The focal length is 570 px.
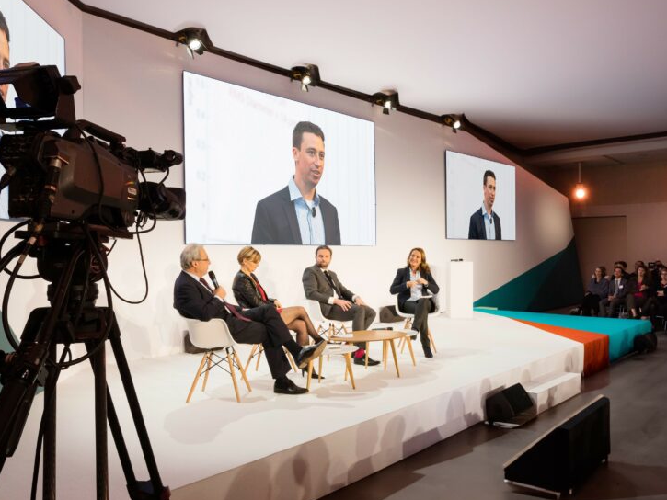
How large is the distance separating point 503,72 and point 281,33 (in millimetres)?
2854

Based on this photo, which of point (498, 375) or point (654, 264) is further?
point (654, 264)

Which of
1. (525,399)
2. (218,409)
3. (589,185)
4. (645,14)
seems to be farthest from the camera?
(589,185)

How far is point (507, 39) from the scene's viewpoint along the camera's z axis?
5765 millimetres

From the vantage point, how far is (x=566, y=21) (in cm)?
536

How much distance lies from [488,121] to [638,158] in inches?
175

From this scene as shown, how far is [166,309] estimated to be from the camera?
5257 millimetres

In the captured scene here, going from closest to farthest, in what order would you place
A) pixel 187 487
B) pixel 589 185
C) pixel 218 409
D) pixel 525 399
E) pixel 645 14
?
pixel 187 487 → pixel 218 409 → pixel 525 399 → pixel 645 14 → pixel 589 185

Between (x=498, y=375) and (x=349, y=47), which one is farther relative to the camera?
(x=349, y=47)

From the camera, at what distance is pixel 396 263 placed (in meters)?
8.01

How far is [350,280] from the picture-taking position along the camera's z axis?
23.7ft

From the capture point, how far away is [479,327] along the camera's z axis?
6.80 metres

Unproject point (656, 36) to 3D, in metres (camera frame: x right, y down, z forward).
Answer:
(3.18, -2.11, 5.76)

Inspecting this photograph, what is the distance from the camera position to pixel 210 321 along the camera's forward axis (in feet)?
11.3

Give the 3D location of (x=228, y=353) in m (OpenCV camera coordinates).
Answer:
(-0.66, 0.65, 3.60)

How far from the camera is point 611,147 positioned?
10949 millimetres

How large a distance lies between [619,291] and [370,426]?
764 cm

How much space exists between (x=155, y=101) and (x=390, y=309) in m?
3.11

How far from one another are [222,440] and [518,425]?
89.6 inches

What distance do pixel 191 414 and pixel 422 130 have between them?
20.9ft

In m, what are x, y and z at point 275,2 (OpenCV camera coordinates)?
(-0.49, -2.09, 4.84)

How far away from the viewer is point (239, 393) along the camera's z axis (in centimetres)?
363
